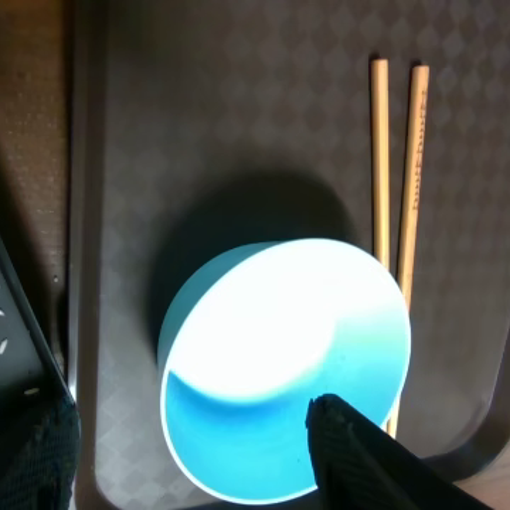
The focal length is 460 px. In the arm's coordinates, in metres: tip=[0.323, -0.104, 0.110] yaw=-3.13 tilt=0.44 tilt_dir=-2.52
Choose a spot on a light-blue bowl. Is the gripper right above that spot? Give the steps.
Light-blue bowl: at (286, 326)
Spot straight below the gripper: (93, 280)
Offset right in the image: about 0.098 m
Offset up in the image: about -0.033 m
Image right, in the arm's axes = (cos(yaw), sin(yaw)) = (cos(-3.13), sin(-3.13)) = (-1.000, -0.012)
Image up, in the arm's axes = (-sin(yaw), cos(yaw)) = (0.012, -1.000)
Move = offset right * image right + offset up * image up = 0.098 * (-1.000, -0.012) + (-0.033) * (0.012, -1.000) = (-0.098, 0.032) m
New position = tip + move = (0.323, -0.104) + (-0.098, 0.032) = (0.225, -0.072) m
Distance to move = sqrt((-0.098)^2 + 0.032^2) = 0.103 m
Lined up (within 0.02 m)? 0.103 >= 0.02, so no
